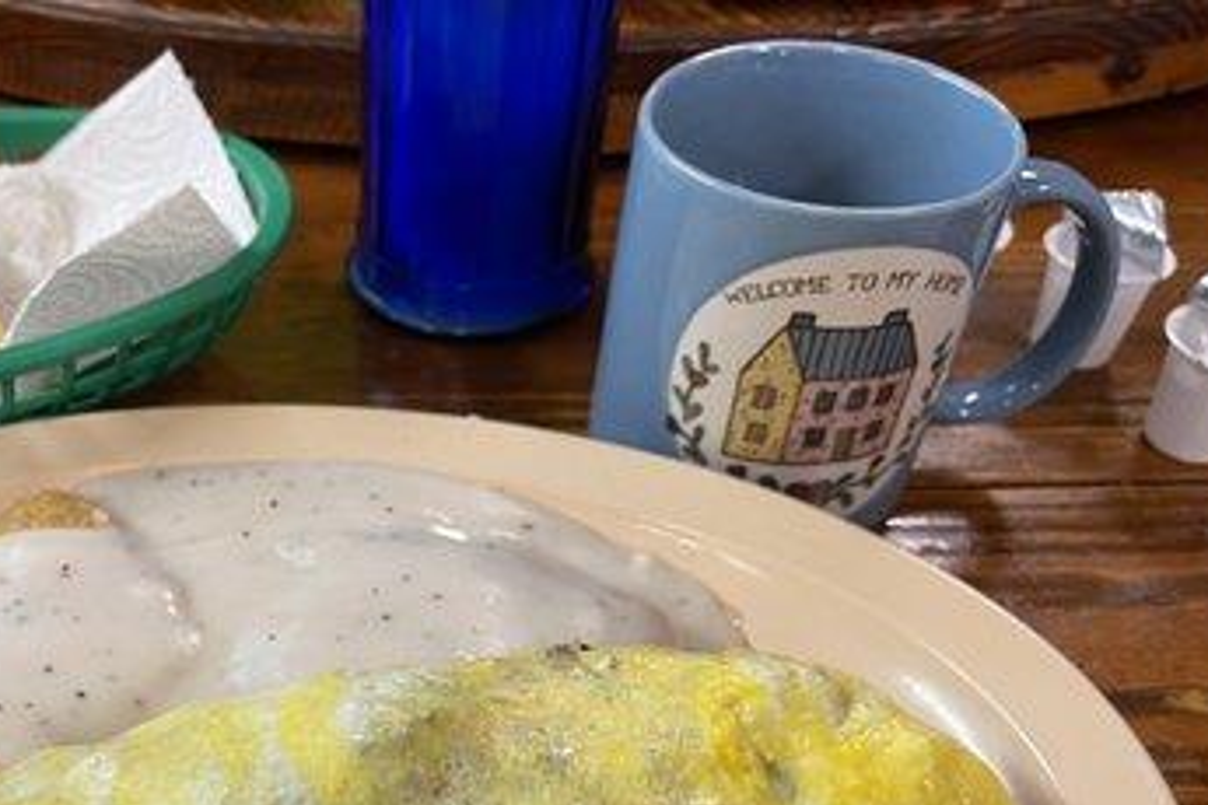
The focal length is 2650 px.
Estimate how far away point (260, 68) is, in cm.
74.1
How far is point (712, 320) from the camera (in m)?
0.567
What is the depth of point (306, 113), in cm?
74.8
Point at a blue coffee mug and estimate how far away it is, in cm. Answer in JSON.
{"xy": [824, 267], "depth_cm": 55.0}
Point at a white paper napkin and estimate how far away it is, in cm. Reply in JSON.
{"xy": [12, 222], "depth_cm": 67.9}
